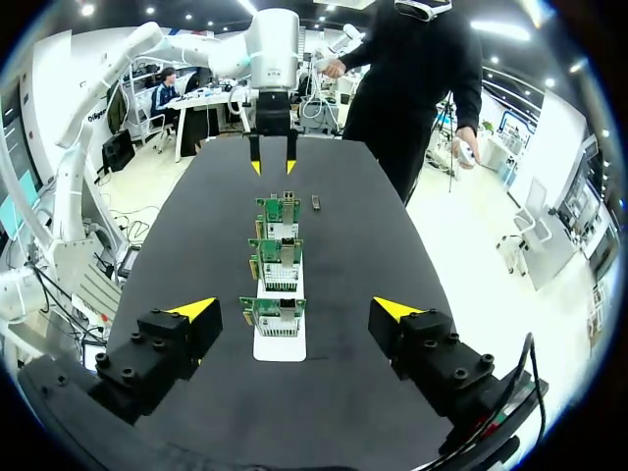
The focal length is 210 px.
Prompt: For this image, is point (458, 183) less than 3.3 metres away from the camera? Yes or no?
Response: yes

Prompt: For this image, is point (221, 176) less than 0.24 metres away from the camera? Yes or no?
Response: no

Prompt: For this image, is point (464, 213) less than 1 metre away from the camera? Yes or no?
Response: no

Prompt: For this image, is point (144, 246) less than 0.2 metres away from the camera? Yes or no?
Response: no

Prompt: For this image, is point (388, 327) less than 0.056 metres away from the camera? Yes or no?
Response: no

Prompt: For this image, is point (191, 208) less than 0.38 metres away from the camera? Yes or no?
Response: no

